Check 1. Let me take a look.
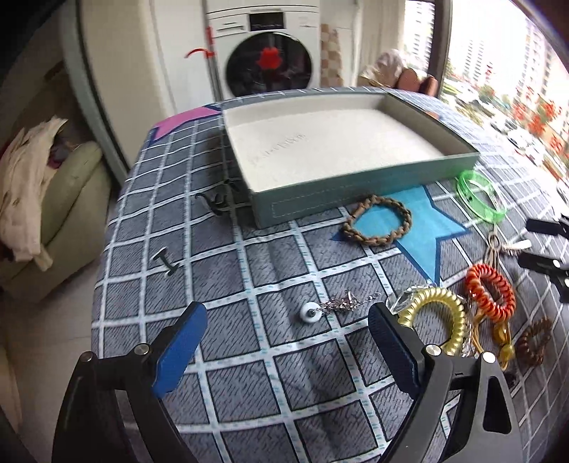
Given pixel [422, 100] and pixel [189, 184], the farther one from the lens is pixel [422, 100].
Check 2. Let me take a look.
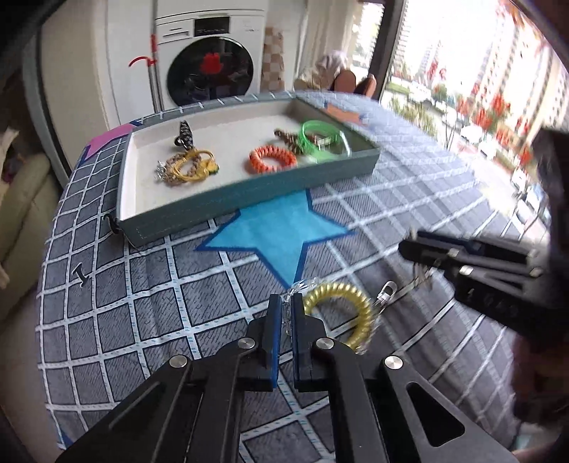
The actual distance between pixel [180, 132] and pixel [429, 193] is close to 350 mm.
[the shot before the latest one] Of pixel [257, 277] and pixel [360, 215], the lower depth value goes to pixel [257, 277].
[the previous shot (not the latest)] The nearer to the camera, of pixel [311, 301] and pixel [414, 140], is pixel [311, 301].
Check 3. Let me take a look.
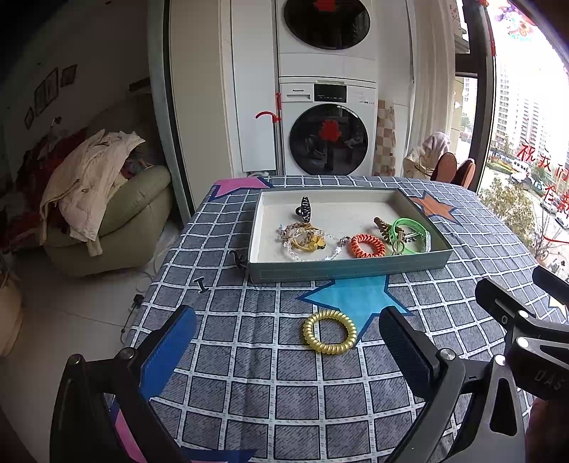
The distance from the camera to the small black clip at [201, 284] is 278 mm.
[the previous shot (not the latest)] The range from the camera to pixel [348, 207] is 218 mm.
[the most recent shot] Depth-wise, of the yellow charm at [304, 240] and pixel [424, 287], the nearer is pixel [424, 287].
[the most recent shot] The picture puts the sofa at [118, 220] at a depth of 762 mm.
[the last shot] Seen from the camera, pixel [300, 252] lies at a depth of 314 mm.
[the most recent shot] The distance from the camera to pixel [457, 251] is 298 mm.
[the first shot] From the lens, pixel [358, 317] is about 121 mm away.
